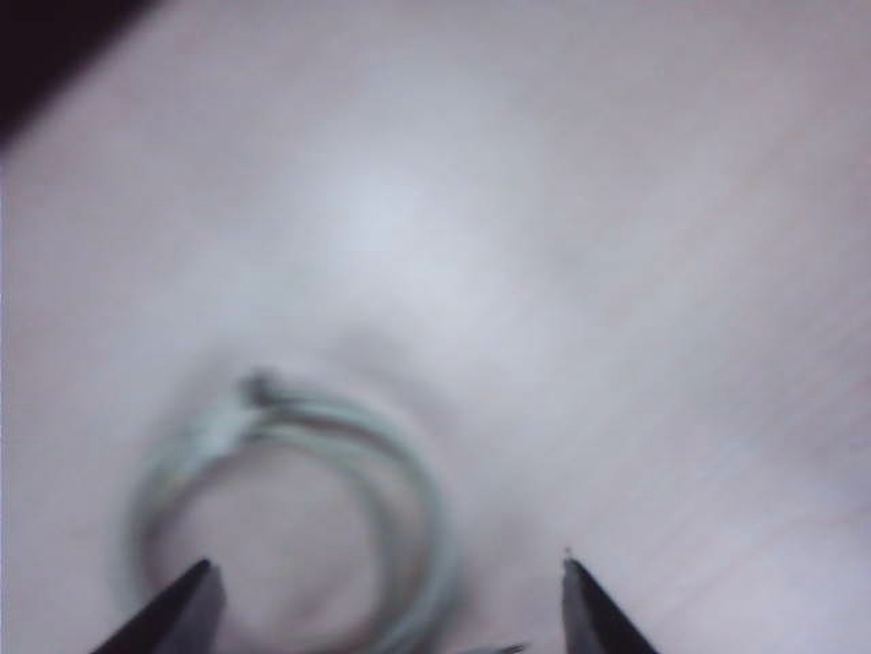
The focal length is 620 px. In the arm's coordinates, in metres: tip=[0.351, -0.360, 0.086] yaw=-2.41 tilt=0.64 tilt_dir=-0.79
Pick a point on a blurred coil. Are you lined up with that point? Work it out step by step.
Blurred coil: pixel (294, 518)
Spot straight below the gripper: (413, 519)
Offset right in the image ≈ -0.028 m
Offset up in the image ≈ -0.001 m
Image right, in the arm's axes = (cos(yaw), sin(yaw)) = (cos(-2.41), sin(-2.41)) = (-0.744, -0.668)
Image up, in the arm's axes = (-sin(yaw), cos(yaw)) = (0.668, -0.744)
Move = offset right × image right + offset up × image up = -0.028 × (-0.744, -0.668) + (-0.001) × (0.668, -0.744) = (0.020, 0.019) m
Goal = tip + move = (0.351, -0.360) + (0.020, 0.019) = (0.371, -0.341) m
Distance to move = √(0.020² + 0.019²) = 0.028 m
Lined up (within 0.02 m)? 0.028 ≥ 0.02, so no
